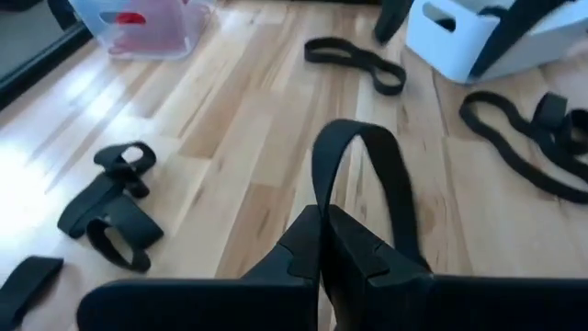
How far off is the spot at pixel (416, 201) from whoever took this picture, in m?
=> 0.255 m
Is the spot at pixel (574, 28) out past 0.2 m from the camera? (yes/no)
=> yes
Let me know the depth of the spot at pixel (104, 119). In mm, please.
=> 332 mm
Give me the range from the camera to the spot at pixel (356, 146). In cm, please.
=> 29.7 cm
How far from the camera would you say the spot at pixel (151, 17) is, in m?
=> 0.359 m
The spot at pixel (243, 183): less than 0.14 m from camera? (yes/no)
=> no
